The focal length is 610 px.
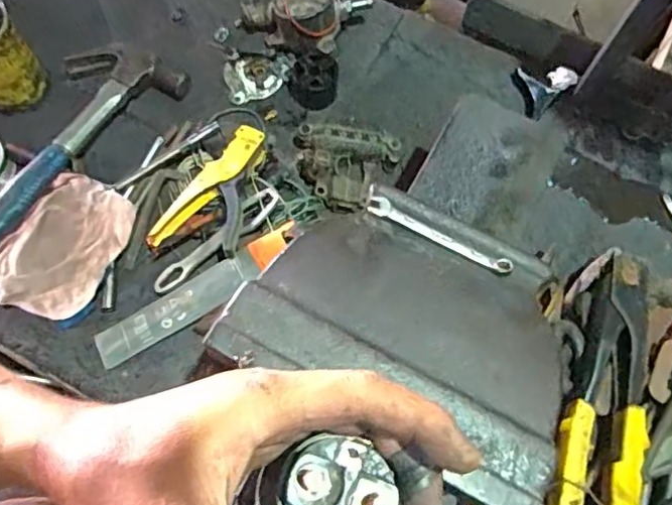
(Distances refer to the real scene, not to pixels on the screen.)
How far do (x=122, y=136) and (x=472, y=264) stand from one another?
0.447 meters

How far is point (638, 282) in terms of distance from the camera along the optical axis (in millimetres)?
561

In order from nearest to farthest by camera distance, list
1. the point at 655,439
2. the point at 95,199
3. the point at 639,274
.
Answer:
the point at 655,439, the point at 639,274, the point at 95,199

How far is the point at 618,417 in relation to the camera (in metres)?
0.505

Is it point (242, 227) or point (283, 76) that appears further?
point (283, 76)

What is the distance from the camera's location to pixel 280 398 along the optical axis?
225mm

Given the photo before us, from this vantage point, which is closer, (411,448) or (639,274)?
(411,448)

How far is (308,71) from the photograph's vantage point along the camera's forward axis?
694mm

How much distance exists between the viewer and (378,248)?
408 millimetres

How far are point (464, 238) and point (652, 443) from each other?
0.232 metres

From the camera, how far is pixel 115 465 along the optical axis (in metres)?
0.224

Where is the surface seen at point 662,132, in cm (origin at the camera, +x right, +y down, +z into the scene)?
(37.3, -13.7, 72.2)

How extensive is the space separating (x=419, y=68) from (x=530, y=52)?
0.439ft

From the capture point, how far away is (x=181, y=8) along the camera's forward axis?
30.05 inches

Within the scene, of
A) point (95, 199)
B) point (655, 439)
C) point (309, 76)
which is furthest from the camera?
point (309, 76)

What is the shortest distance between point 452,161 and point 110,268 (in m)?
0.351

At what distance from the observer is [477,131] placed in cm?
54.1

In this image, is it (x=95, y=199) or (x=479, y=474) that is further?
(x=95, y=199)

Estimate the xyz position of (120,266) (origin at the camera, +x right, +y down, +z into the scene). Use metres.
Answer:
(-0.223, 0.015, 0.627)

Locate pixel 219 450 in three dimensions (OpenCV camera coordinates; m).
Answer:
(-0.043, 0.072, 0.222)

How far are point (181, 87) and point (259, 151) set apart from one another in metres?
0.129

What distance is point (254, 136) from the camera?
2.196ft

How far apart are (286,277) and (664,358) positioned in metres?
0.377
